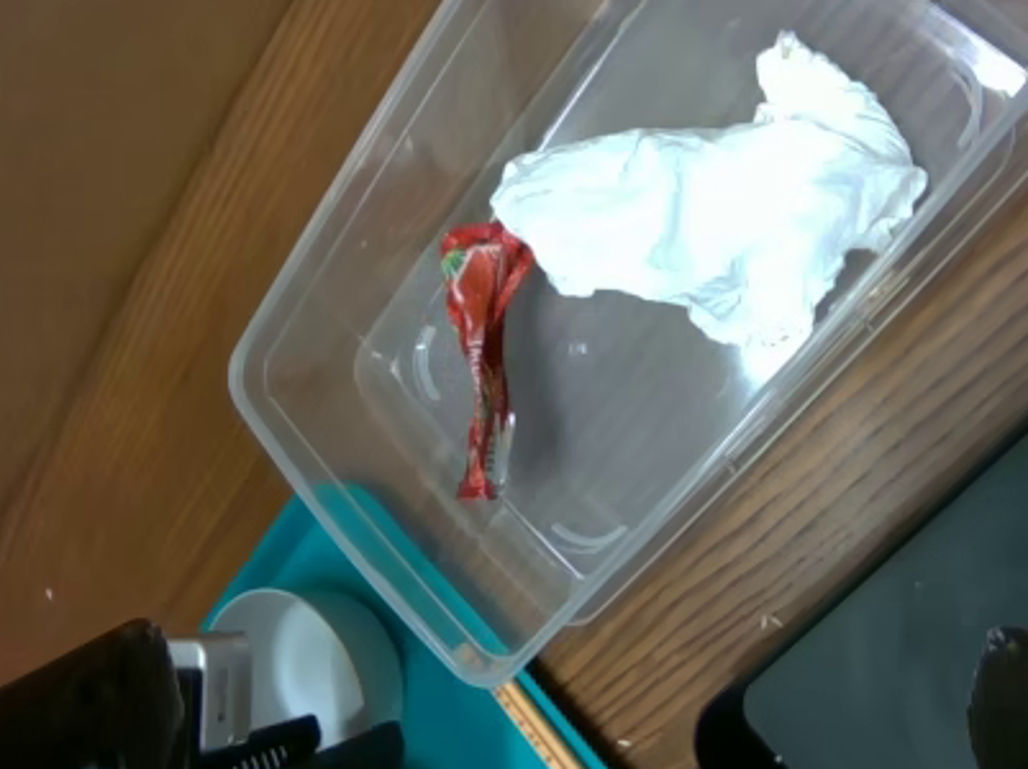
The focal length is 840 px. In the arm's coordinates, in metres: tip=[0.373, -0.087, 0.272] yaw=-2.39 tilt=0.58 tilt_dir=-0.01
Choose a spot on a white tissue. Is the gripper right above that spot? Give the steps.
White tissue: at (711, 221)
Where the gripper would land: (860, 421)
Gap right in the image ~ -0.054 m
Gap up in the image ~ 0.081 m
Image right, in the arm's axes = (cos(yaw), sin(yaw)) = (cos(-2.39), sin(-2.39)) = (-0.731, -0.683)
Image up, in the arm's axes = (-sin(yaw), cos(yaw)) = (0.683, -0.731)
Move = gap right * image right + gap up * image up = -0.054 * (-0.731, -0.683) + 0.081 * (0.683, -0.731) = (0.095, -0.022) m
Target = tip + move = (0.373, -0.087) + (0.095, -0.022) = (0.468, -0.109) m
Length of the move = sqrt(0.095**2 + (-0.022)**2) = 0.098 m
Lined up (within 0.02 m)? 0.098 >= 0.02, so no
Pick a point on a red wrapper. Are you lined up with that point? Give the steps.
Red wrapper: at (488, 260)
Where the gripper would land: (860, 421)
Gap right in the image ~ -0.167 m
Gap up in the image ~ 0.070 m
Image right, in the arm's axes = (cos(yaw), sin(yaw)) = (cos(-2.39), sin(-2.39)) = (-0.731, -0.683)
Image up, in the arm's axes = (-sin(yaw), cos(yaw)) = (0.683, -0.731)
Move = gap right * image right + gap up * image up = -0.167 * (-0.731, -0.683) + 0.070 * (0.683, -0.731) = (0.170, 0.063) m
Target = tip + move = (0.373, -0.087) + (0.170, 0.063) = (0.543, -0.024) m
Length of the move = sqrt(0.170**2 + 0.063**2) = 0.181 m
Lined up (within 0.02 m)? 0.181 >= 0.02, so no
